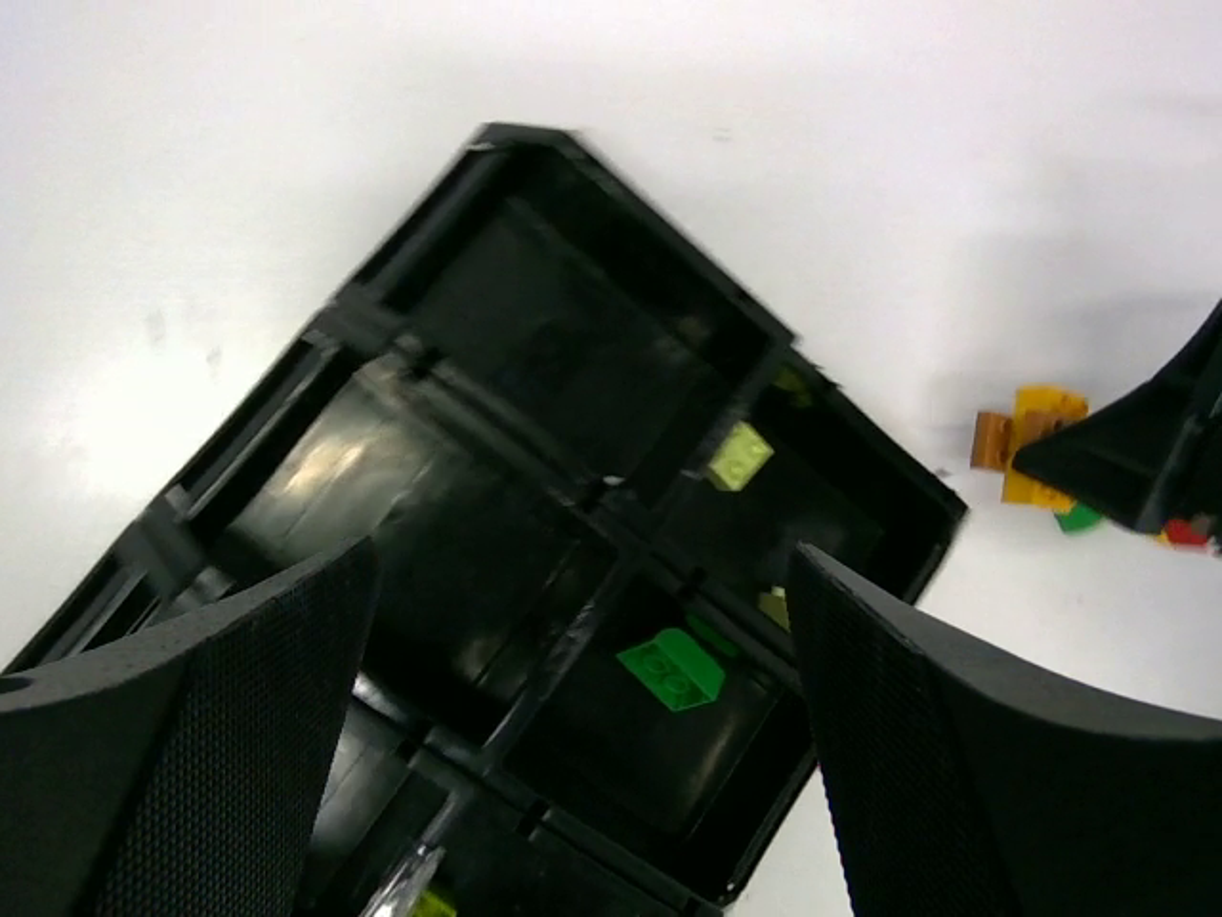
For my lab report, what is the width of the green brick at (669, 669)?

Approx. 4.8 cm.

